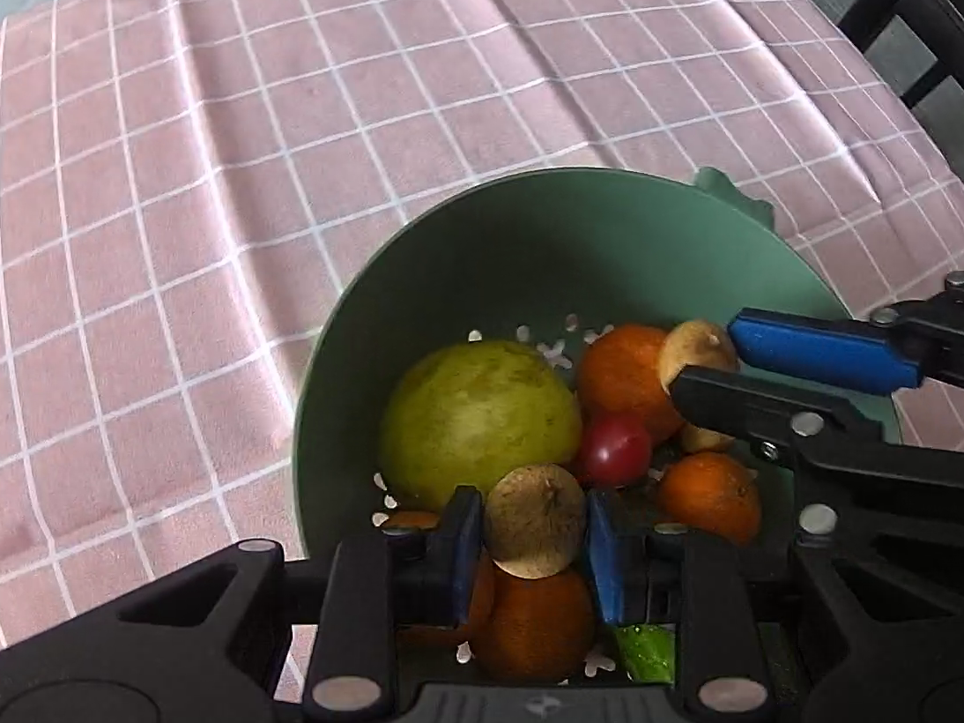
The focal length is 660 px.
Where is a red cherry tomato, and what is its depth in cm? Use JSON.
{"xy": [614, 450], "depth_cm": 21.6}
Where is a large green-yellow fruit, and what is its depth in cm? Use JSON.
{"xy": [478, 424], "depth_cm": 19.5}
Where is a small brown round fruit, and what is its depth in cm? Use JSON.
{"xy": [535, 521], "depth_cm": 14.3}
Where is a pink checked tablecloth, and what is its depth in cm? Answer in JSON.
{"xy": [187, 155], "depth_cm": 27.2}
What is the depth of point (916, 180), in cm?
38.4
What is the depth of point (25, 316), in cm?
22.5
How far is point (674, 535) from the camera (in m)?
0.10
